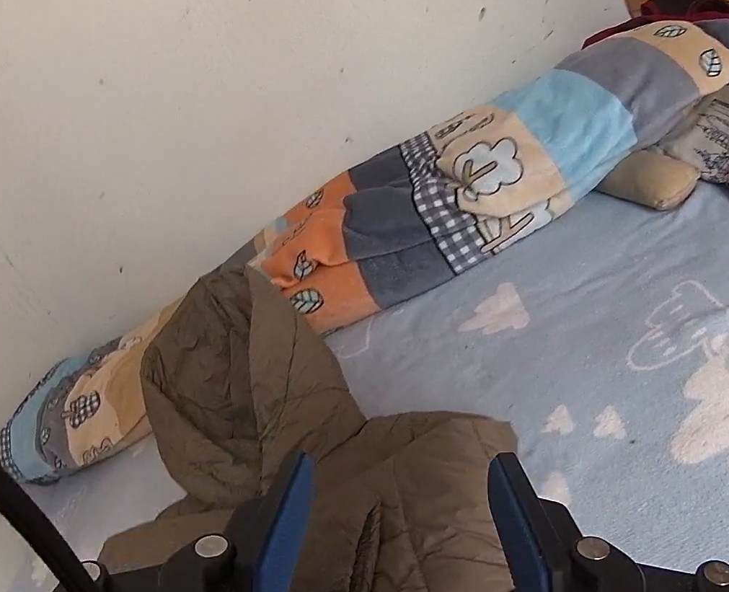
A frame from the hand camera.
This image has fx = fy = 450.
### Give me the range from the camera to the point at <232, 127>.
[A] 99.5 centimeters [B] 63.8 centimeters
[A]

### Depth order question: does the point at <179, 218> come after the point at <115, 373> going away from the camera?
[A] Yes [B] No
[A]

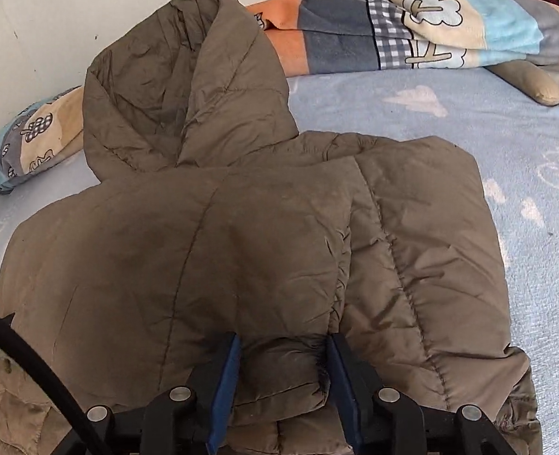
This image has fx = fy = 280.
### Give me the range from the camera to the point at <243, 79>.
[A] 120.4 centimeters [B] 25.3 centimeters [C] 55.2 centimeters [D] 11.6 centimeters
[B]

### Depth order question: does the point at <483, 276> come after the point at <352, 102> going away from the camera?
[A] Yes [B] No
[B]

